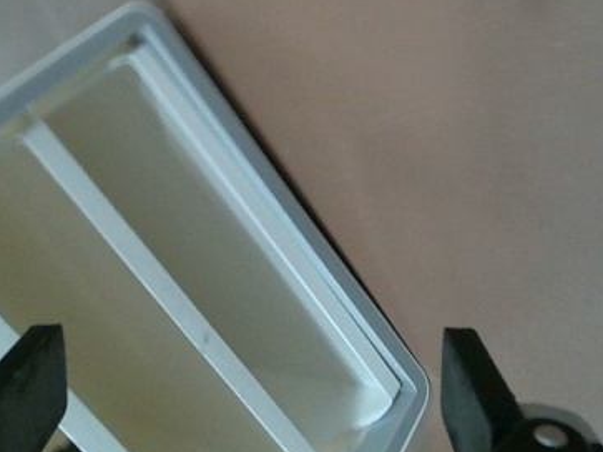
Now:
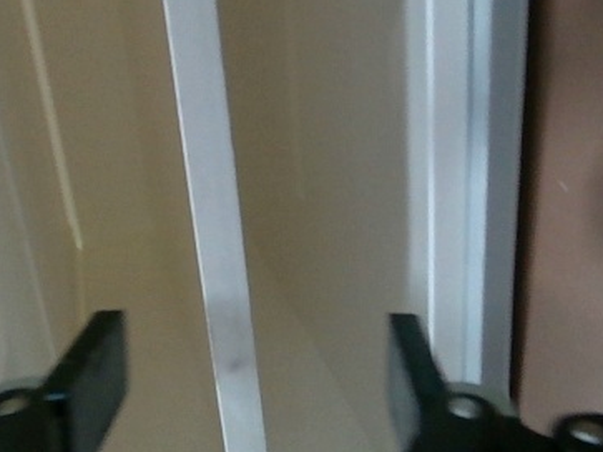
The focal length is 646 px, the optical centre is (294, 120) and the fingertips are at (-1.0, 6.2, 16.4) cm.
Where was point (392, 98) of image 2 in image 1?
[190, 172]
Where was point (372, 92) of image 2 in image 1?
[179, 178]
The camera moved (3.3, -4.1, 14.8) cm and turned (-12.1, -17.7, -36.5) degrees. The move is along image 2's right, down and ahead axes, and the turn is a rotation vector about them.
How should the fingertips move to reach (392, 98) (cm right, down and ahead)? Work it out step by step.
In image 1: (190, 172)
Lens distortion: small
With the camera's turn undone = (190, 172) rotated by (12.1, 17.7, 36.5) degrees = (411, 33)
Parallax in y = 33 - 98 = -65 px
Pixels from centre = 33 - 120 = -87 px
Depth = (focal length * move down - pixels from centre * move ahead) / parallax = (646 * (-4.1) - (-87) * 14.8) / (-65) = (-2648.6 - (-1287.6)) / (-65) = -1361 / (-65) = 20.9 cm
Right of the camera = (x - centre x) * depth / focal length = (392 - 294) * 20.9 / 646 = 3.2 cm
Down from the camera = (y - centre y) * depth / focal length = (98 - 120) * 20.9 / 646 = -0.7 cm
From the fingertips = (right, down, depth) - fingertips = (3.2, -0.7, 20.9) - (-1.0, 6.2, 16.4) = (4.2, -6.9, 4.5) cm
Between the fingers? no
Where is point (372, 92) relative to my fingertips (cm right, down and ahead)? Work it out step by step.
In image 1: (179, 178)
Lens distortion: small
With the camera's turn undone = (179, 178) rotated by (12.1, 17.7, 36.5) degrees = (398, 31)
Parallax in y = 31 - 92 = -61 px
Pixels from centre = 31 - 120 = -89 px
Depth = (focal length * move down - pixels from centre * move ahead) / parallax = (646 * (-4.1) - (-89) * 14.8) / (-61) = (-2648.6 - (-1317.2)) / (-61) = -1331.4 / (-61) = 21.8 cm
Right of the camera = (x - centre x) * depth / focal length = (372 - 294) * 21.8 / 646 = 2.6 cm
Down from the camera = (y - centre y) * depth / focal length = (92 - 120) * 21.8 / 646 = -0.9 cm
From the fingertips = (right, down, depth) - fingertips = (2.6, -0.9, 21.8) - (-1.0, 6.2, 16.4) = (3.6, -7.1, 5.4) cm
Between the fingers? no
